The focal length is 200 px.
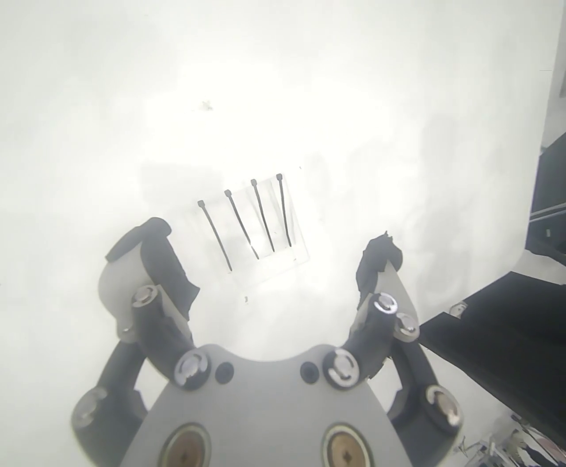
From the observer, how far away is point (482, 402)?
7.153 ft

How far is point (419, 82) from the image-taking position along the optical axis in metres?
0.232

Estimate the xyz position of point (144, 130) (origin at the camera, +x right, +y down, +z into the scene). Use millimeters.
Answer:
(-112, -89, 172)

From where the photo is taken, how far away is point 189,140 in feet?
0.601

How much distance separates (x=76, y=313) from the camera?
0.636 feet

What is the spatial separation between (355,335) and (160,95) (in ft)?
0.729

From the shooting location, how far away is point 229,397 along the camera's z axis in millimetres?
53

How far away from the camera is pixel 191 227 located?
20.3 cm

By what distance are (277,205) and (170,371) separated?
0.594 feet

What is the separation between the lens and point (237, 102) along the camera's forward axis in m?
0.186

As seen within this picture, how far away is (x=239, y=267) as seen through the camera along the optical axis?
230mm

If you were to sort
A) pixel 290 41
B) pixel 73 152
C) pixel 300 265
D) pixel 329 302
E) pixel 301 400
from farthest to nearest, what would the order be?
pixel 329 302 > pixel 300 265 > pixel 290 41 > pixel 73 152 > pixel 301 400

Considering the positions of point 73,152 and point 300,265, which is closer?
point 73,152

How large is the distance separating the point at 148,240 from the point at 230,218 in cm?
11.6

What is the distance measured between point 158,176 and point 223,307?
0.160 meters

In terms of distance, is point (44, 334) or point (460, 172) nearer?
point (44, 334)

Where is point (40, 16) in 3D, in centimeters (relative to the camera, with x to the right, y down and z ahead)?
(-16.4, -15.3, 13.9)

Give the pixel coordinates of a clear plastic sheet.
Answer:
(284,262)
